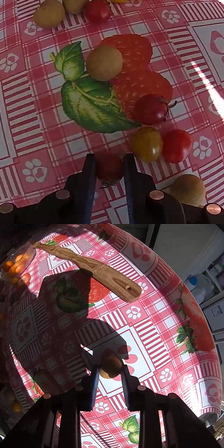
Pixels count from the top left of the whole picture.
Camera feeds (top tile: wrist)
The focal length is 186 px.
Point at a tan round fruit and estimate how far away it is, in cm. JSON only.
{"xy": [104, 62], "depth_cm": 12.1}
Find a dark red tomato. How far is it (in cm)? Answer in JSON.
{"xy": [150, 109], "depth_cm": 12.1}
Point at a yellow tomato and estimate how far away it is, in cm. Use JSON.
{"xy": [146, 144], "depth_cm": 11.8}
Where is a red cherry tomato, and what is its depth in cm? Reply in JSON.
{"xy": [108, 168], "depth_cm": 11.5}
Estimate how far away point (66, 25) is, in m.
0.15
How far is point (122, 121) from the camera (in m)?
0.13
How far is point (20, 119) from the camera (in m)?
0.13
